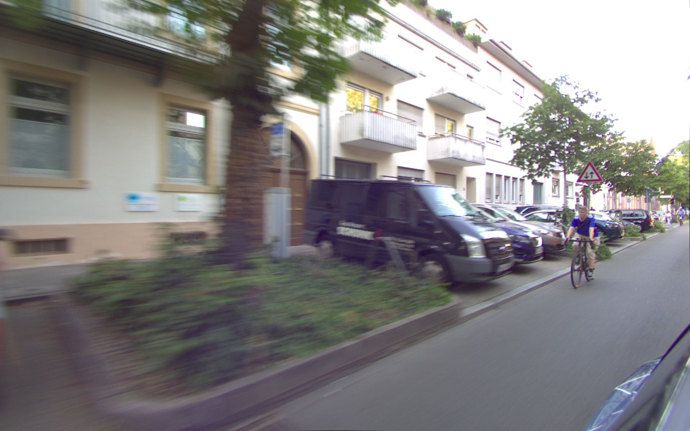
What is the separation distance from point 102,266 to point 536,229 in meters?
8.94

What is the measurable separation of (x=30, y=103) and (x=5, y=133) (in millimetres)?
702

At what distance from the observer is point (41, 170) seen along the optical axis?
7180mm

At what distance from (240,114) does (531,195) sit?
27091mm

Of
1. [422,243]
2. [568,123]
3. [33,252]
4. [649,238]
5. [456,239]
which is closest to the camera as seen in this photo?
[456,239]

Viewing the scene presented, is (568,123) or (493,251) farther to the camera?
(568,123)

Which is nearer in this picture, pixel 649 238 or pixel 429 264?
pixel 429 264

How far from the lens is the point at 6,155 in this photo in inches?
267

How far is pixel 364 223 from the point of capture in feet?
25.0

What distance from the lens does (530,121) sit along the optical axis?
12.4 meters

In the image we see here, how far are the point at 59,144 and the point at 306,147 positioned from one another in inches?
252

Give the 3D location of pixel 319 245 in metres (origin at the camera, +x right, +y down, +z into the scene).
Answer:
(-0.51, 0.80, 8.71)

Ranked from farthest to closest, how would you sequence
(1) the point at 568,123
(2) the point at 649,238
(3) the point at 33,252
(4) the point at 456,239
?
(2) the point at 649,238 > (1) the point at 568,123 > (3) the point at 33,252 > (4) the point at 456,239

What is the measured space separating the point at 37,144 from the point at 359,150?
9253 millimetres

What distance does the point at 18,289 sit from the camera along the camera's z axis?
5369 mm

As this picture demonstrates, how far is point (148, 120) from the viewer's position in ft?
27.5

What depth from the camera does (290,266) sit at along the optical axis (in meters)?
7.07

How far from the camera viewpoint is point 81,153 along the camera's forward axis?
7469 mm

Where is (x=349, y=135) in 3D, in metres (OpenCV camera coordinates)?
(0.32, -2.50, 12.26)

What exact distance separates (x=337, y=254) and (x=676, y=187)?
59088mm

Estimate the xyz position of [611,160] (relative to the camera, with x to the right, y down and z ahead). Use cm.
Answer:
(1496, -271, 1966)

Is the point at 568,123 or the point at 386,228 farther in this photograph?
the point at 568,123

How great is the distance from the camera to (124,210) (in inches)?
316
